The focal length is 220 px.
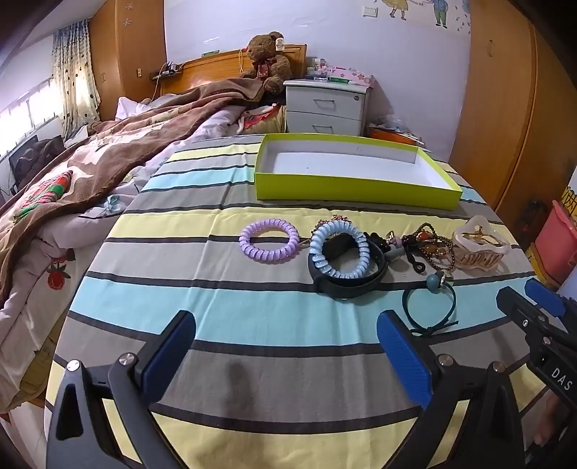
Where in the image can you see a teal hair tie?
(430,306)

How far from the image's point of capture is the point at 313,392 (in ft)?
0.37

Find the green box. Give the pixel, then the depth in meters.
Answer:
(357, 187), 0.231 meters

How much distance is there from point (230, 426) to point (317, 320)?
9.4 cm

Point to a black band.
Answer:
(347,284)

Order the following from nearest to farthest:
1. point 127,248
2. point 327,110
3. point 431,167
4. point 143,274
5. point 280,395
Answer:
point 280,395 → point 143,274 → point 127,248 → point 431,167 → point 327,110

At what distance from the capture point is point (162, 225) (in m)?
0.22

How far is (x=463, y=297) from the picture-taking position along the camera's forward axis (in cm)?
15.4

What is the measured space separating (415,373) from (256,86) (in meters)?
1.34

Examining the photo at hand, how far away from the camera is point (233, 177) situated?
0.29 meters

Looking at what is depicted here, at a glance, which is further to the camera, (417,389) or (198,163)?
(198,163)

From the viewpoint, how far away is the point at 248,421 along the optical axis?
100 mm

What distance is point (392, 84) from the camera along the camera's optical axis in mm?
986

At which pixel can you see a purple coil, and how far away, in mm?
(269, 241), 205 mm

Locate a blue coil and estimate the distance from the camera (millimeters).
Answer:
[338,251], 183 millimeters

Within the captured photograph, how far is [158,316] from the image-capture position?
148 millimetres

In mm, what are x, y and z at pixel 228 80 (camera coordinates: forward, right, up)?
(935, -312, 922)

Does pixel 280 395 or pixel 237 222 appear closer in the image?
pixel 280 395

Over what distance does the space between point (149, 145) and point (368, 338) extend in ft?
2.53

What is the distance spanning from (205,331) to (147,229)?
0.15m

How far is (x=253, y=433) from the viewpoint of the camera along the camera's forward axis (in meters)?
0.09

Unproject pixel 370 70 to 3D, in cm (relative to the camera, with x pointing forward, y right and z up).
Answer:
(98.4, 54.0, 111.9)
